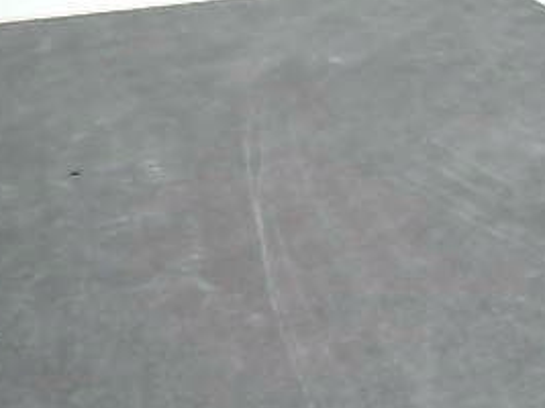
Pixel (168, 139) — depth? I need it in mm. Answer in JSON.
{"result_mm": 528}

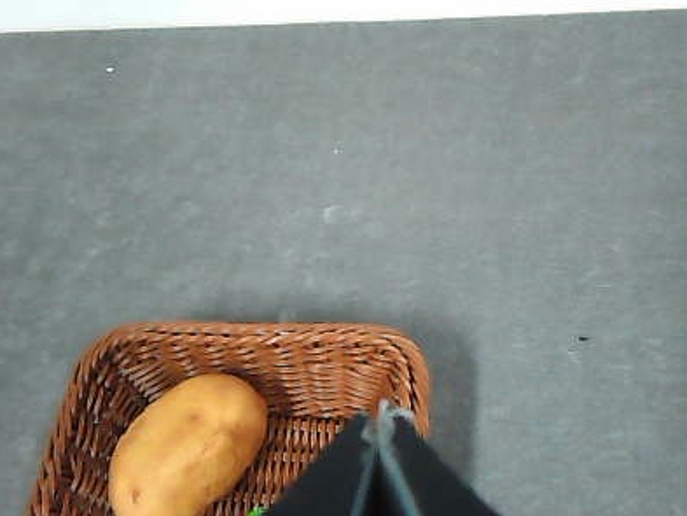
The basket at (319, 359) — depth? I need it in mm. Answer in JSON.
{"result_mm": 423}

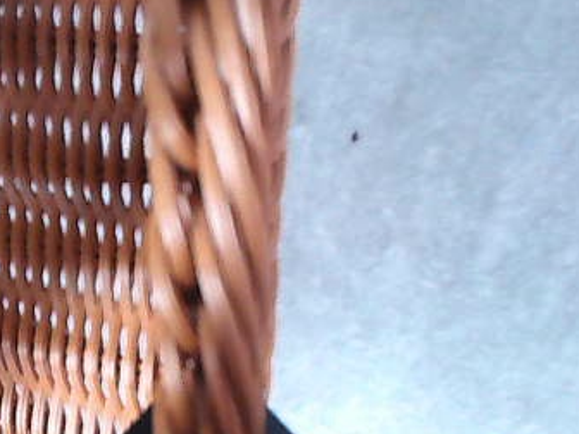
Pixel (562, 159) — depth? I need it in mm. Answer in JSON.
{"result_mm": 293}

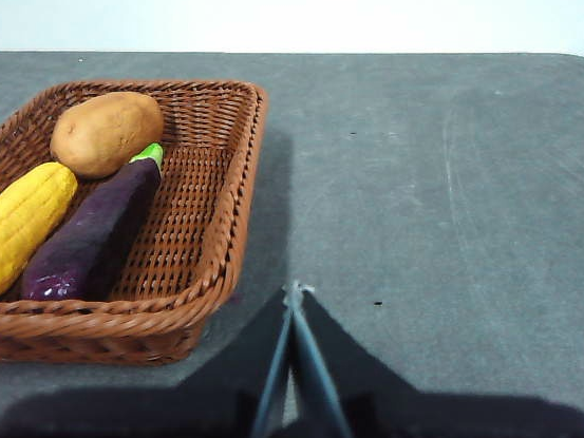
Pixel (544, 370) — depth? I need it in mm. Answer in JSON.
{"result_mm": 255}

